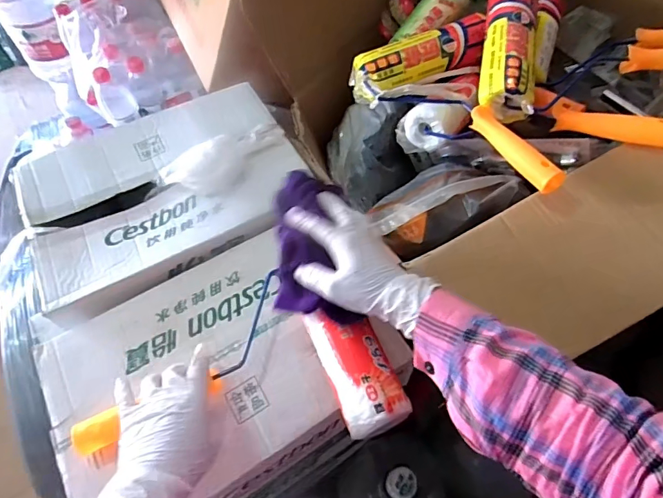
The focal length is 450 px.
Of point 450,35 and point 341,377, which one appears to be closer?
point 341,377

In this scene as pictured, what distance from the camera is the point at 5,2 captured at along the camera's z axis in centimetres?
101.7

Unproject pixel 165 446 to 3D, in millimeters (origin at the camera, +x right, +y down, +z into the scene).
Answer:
(-141, 168, 407)

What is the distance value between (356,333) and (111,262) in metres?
0.344

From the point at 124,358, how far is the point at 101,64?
671 millimetres

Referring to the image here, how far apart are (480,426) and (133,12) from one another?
113.6 centimetres

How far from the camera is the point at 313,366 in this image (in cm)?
55.0

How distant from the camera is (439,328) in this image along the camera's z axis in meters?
0.393

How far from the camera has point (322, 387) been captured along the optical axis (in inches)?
21.35

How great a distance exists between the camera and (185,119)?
72.9 centimetres

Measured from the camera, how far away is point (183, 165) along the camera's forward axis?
677mm

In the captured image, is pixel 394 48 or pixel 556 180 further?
pixel 394 48

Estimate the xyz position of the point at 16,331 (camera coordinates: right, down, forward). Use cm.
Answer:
(-61.8, 16.1, 94.6)

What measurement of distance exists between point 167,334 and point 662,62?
0.708 metres

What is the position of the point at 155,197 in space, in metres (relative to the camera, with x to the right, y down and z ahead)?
(-0.255, -0.076, 0.678)

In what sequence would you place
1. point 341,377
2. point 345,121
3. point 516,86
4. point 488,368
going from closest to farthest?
point 488,368
point 341,377
point 516,86
point 345,121

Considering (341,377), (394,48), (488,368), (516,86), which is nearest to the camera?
(488,368)

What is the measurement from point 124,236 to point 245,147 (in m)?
0.206

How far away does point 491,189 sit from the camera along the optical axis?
0.630 m

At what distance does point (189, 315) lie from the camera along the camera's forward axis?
0.587 meters

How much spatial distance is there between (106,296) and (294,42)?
47.6 centimetres

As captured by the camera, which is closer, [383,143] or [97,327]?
[97,327]

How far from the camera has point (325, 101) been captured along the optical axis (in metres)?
0.827
